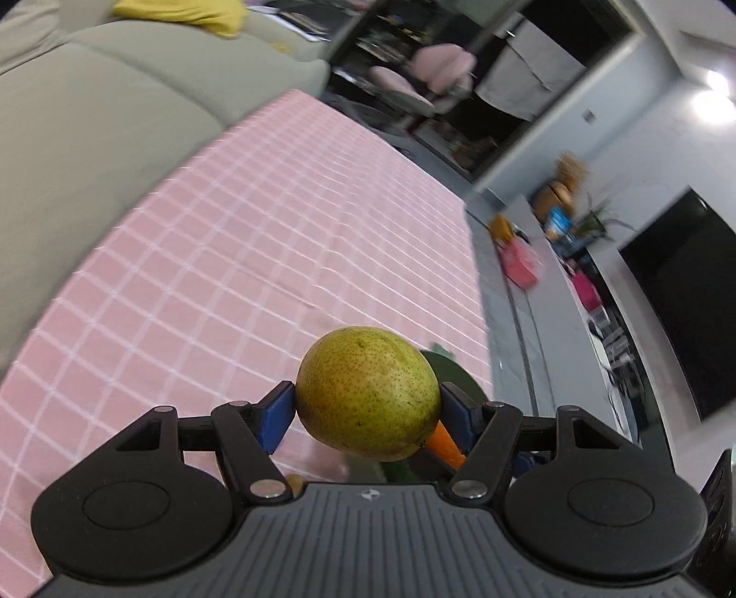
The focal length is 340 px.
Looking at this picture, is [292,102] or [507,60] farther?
[507,60]

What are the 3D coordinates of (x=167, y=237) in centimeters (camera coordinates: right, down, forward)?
(-22.7, -8.1, 33.4)

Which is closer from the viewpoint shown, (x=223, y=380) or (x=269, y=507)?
(x=269, y=507)

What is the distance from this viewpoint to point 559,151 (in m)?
2.364

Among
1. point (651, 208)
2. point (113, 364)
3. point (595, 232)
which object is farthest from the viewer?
point (595, 232)

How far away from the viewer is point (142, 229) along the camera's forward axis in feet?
1.042

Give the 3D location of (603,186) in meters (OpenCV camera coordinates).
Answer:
(1.780, -0.936, 2.035)

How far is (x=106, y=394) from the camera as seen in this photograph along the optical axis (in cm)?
21.6

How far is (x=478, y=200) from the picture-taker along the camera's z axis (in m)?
2.666

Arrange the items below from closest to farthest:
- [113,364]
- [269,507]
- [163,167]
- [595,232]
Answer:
[269,507] → [113,364] → [163,167] → [595,232]

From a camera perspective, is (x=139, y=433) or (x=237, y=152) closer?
(x=139, y=433)

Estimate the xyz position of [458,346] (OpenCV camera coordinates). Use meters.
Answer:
(0.146, 0.060, 0.547)

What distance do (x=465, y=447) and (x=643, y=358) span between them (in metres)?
1.875

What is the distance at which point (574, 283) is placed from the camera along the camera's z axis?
188.7 cm

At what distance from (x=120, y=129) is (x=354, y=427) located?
543 mm

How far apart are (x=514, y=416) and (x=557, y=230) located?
245.2 centimetres

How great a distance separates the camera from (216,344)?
0.308 m

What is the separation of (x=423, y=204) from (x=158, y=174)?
596 mm

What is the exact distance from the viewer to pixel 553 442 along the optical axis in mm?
84

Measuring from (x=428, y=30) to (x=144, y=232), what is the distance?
2.561 metres

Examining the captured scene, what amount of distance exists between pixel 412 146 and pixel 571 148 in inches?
57.50

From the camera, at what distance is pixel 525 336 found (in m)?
1.713

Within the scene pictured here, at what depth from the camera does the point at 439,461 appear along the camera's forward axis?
0.171 meters
